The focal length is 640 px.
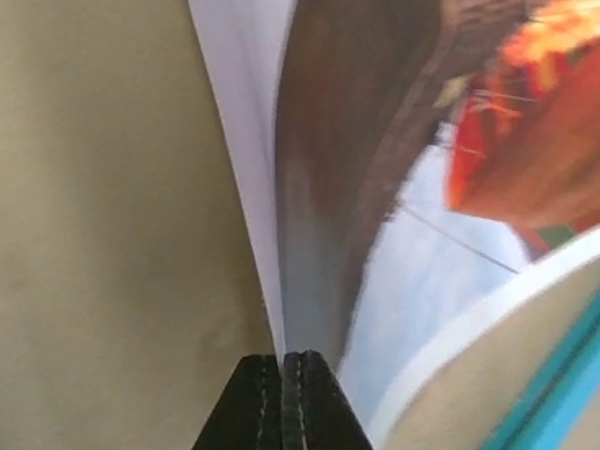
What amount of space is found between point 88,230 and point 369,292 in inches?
3.88

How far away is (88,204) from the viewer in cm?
13.9

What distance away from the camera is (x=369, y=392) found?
0.22 meters

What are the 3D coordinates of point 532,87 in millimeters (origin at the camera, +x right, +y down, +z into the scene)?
(84, -50, 231)

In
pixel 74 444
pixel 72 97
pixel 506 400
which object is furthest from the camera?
pixel 506 400

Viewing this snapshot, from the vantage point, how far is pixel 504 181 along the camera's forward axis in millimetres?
239

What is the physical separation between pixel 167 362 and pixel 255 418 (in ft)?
0.32

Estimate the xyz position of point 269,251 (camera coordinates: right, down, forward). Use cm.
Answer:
(-0.8, 0.7, 17.8)

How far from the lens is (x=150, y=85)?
142 mm

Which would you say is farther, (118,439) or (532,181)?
(532,181)

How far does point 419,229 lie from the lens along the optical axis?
216 mm

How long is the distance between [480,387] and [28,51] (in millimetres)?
221

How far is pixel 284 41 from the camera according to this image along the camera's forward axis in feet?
0.54

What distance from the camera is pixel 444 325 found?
242mm

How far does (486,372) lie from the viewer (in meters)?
0.27

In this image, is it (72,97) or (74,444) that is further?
(74,444)

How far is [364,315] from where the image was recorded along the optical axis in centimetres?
20.9

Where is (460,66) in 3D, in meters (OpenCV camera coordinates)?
(0.050, -0.049, 0.195)

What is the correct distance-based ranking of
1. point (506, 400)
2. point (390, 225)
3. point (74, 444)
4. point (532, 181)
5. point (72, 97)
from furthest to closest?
point (506, 400) → point (532, 181) → point (390, 225) → point (74, 444) → point (72, 97)

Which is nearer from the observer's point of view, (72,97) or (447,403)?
(72,97)

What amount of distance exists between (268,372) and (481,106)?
16.1 centimetres

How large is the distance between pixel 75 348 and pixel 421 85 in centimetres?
12.0
